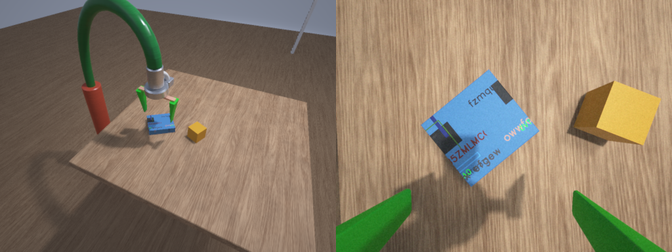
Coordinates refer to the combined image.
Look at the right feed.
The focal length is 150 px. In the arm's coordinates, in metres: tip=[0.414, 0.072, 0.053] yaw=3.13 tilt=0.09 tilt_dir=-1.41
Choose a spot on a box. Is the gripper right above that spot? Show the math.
Box: pixel (479, 128)
Where the gripper would land: (498, 164)
Gap right in the picture: about -0.020 m
Gap up in the picture: about 0.046 m
Picture right, in the arm's axes = (cos(yaw), sin(yaw)) = (cos(3.13), sin(3.13)) = (-1.000, 0.012)
Picture up, in the arm's axes = (-sin(yaw), cos(yaw)) = (-0.012, -1.000)
Move = gap right * picture right + gap up * picture up = -0.020 * (-1.000, 0.012) + 0.046 * (-0.012, -1.000) = (0.019, -0.046) m
New position = tip + move = (0.414, 0.072) + (0.019, -0.046) = (0.433, 0.026) m
Length of the move = sqrt(0.019^2 + (-0.046)^2) = 0.050 m
Lined up (within 0.02 m)? 0.050 >= 0.02, so no
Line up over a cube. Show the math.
Cube: pixel (617, 113)
Where the gripper would land: (498, 164)
Gap right in the picture: about 0.113 m
Gap up in the picture: about 0.061 m
Picture right, in the arm's axes = (cos(yaw), sin(yaw)) = (cos(3.13), sin(3.13)) = (-1.000, 0.012)
Picture up, in the arm's axes = (-sin(yaw), cos(yaw)) = (-0.012, -1.000)
Move = gap right * picture right + gap up * picture up = 0.113 * (-1.000, 0.012) + 0.061 * (-0.012, -1.000) = (-0.114, -0.060) m
New position = tip + move = (0.414, 0.072) + (-0.114, -0.060) = (0.300, 0.012) m
Length of the move = sqrt((-0.114)^2 + (-0.060)^2) = 0.129 m
Lined up to begin with (within 0.02 m)? 0.129 >= 0.02, so no
